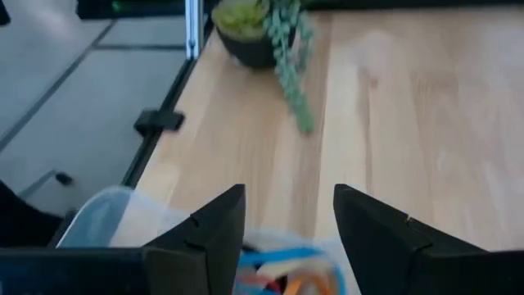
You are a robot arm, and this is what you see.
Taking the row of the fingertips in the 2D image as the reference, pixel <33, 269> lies below it.
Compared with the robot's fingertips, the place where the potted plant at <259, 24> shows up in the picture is higher.
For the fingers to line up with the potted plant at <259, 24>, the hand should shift 1.6 cm left.
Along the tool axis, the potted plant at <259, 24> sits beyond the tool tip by 21.9 cm.
